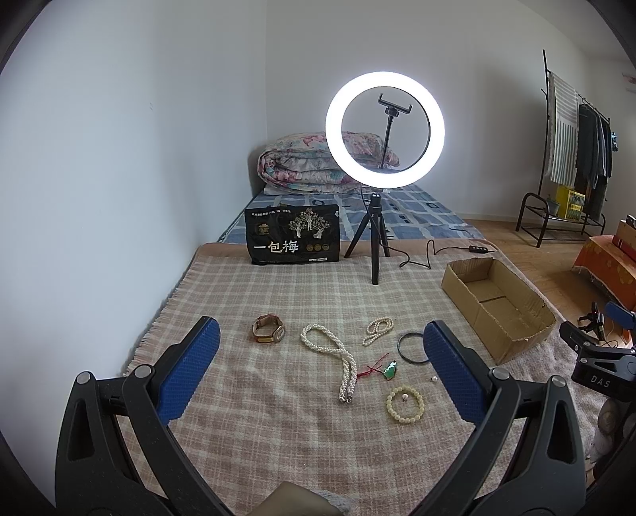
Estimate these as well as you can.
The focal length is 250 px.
Input: If you resized a life-size image of the wristwatch at pixel (268, 332) to match the actual dimensions of the black snack bag at pixel (292, 235), would you be shrinking it?
Output: no
Input: Would the gripper need to open wider for the black snack bag at pixel (292, 235) than for the wristwatch at pixel (268, 332)?
Output: yes
Input: If the photo were rotated 90 degrees counterclockwise, would the wristwatch at pixel (268, 332) appear below or above the tripod at pixel (376, 222)?
Output: below
Input: From the camera's view, can you rule out the tripod at pixel (376, 222) being to the left of the wristwatch at pixel (268, 332)?
Output: yes
